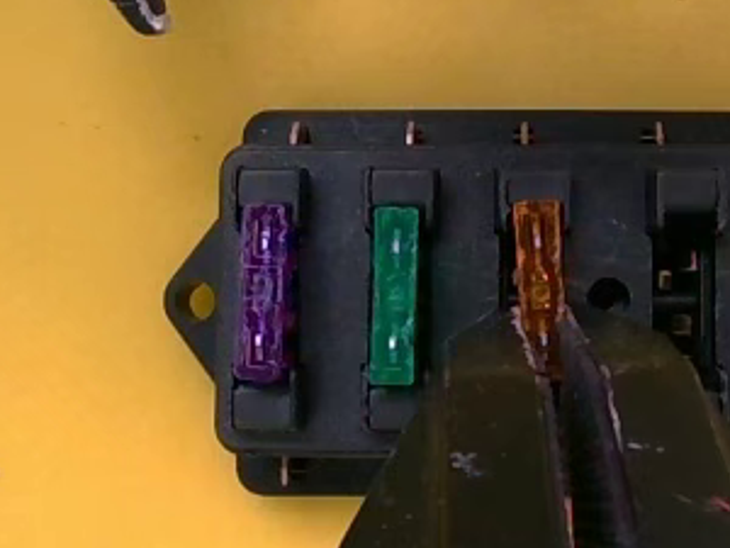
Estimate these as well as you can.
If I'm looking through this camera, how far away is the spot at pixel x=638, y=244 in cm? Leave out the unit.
10.3
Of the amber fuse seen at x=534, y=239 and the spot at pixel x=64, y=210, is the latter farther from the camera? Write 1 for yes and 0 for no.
1
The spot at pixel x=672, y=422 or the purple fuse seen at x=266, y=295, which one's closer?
spot at pixel x=672, y=422
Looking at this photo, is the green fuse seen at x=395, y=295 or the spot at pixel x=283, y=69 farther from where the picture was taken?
spot at pixel x=283, y=69
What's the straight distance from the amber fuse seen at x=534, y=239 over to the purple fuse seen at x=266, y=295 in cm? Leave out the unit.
3.0
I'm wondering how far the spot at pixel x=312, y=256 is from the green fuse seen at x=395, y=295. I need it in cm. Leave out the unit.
1.2
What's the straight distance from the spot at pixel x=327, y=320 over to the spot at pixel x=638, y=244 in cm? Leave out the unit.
3.6
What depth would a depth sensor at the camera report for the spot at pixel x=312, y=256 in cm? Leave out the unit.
10.8
